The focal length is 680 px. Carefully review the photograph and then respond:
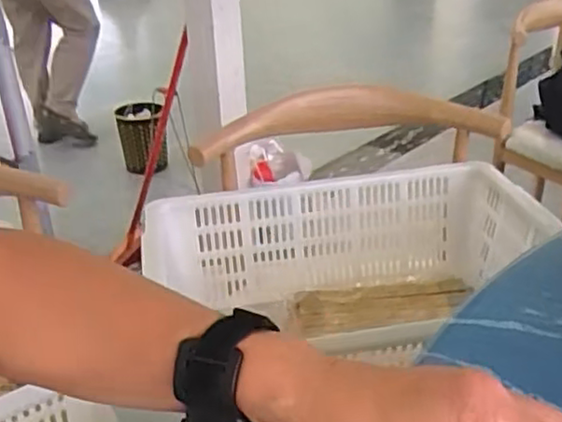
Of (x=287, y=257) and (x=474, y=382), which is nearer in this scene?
(x=474, y=382)

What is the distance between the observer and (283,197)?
103.1 cm

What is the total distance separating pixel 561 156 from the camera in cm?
165.3

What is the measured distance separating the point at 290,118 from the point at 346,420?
83.7 cm

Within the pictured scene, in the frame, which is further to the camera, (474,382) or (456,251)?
(456,251)

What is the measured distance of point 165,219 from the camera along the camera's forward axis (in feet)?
3.378

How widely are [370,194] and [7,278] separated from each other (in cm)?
72.5

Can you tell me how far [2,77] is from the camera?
5.431ft

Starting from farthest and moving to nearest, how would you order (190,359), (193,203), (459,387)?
(193,203), (190,359), (459,387)

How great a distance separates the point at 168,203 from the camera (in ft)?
3.356

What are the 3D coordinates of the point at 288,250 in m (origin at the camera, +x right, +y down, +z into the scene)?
(0.013, 0.063, 1.085)

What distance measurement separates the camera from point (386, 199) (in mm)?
1065

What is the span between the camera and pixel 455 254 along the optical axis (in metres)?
1.118

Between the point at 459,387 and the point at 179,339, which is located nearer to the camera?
the point at 459,387

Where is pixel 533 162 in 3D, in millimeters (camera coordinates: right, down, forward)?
(640, -121, 1729)

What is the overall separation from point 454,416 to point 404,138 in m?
2.653

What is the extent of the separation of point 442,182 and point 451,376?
0.768 meters

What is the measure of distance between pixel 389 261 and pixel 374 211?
10.5cm

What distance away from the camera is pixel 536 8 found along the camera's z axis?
1.754 meters

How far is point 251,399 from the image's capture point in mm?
338

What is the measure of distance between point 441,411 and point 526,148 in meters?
1.484

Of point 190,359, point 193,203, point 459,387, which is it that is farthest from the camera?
point 193,203

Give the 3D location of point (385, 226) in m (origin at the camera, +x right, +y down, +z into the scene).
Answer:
(0.166, 0.025, 1.086)
